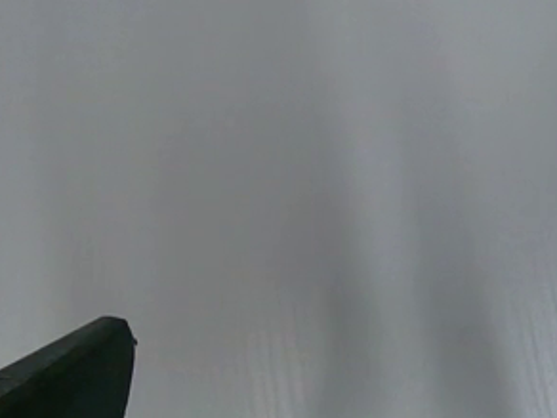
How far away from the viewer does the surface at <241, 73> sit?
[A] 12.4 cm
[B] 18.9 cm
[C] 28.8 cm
[C]
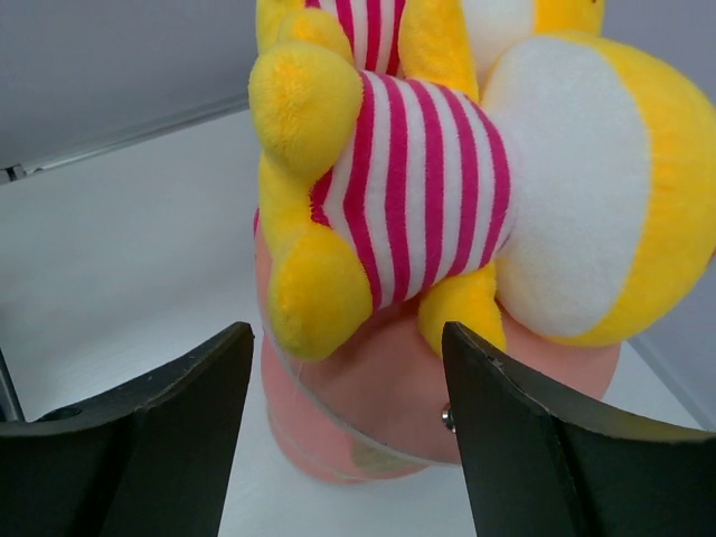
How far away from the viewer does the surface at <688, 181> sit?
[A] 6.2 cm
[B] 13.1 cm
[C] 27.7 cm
[B]
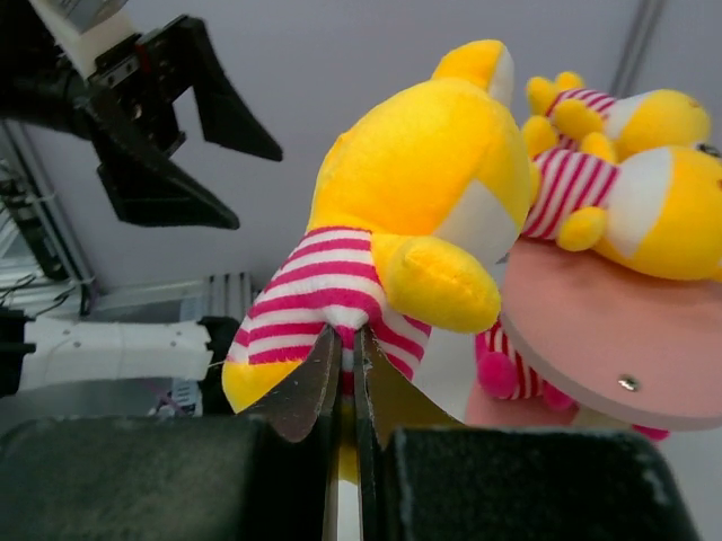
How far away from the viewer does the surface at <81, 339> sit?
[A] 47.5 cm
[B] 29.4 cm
[A]
